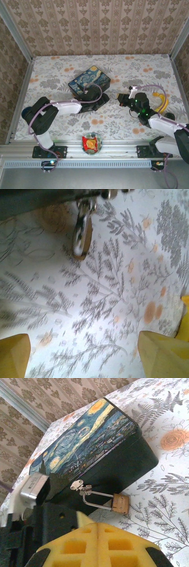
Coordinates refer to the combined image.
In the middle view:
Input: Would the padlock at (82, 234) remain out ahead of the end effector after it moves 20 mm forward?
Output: yes
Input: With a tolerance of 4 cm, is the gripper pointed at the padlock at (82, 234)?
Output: no
